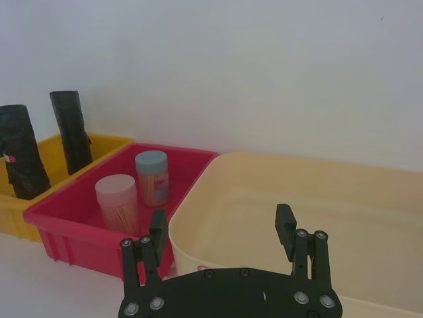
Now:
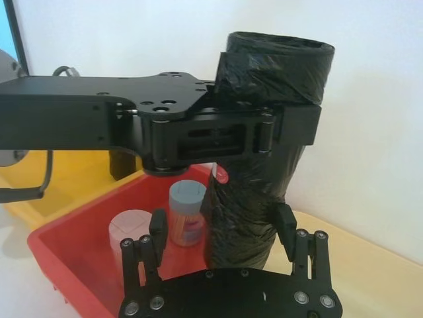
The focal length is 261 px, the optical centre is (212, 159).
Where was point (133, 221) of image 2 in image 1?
[115, 180]
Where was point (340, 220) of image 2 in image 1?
[269, 151]
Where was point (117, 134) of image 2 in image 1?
moved
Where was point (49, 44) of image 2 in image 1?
out of view
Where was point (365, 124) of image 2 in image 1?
[265, 74]
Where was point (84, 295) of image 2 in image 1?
[94, 231]
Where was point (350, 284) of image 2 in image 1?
[287, 193]
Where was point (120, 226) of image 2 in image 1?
[105, 185]
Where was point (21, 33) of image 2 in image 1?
out of view
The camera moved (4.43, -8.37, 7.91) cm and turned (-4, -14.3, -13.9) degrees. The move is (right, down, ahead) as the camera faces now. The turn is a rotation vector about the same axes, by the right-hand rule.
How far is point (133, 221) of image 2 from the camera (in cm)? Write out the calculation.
Same point in image 1: (115, 180)
Lens distortion: small
With the camera's turn undone = (115, 180) rotated by (4, 14.3, 13.9) degrees = (184, 146)
Shift in y = 146 - 221 = -75 px
Pixels from centre = 146 - 159 = -13 px
Depth = (focal length × move down - pixels from centre × move ahead) / shift = (261 × (-8.37) - (-13) × 7.91) / (-75) = (-2184.57 - (-102.83)) / (-75) = -2081.74 / (-75) = 27.8 cm
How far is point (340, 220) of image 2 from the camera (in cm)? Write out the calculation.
Same point in image 1: (269, 151)
Lens distortion: small
With the camera's turn undone = (269, 151) rotated by (4, 14.3, 13.9) degrees = (345, 155)
Shift in y = 155 - 220 = -65 px
Pixels from centre = 155 - 159 = -4 px
Depth = (focal length × move down - pixels from centre × move ahead) / shift = (261 × (-8.37) - (-4) × 7.91) / (-65) = (-2184.57 - (-31.64)) / (-65) = -2152.93 / (-65) = 33.1 cm
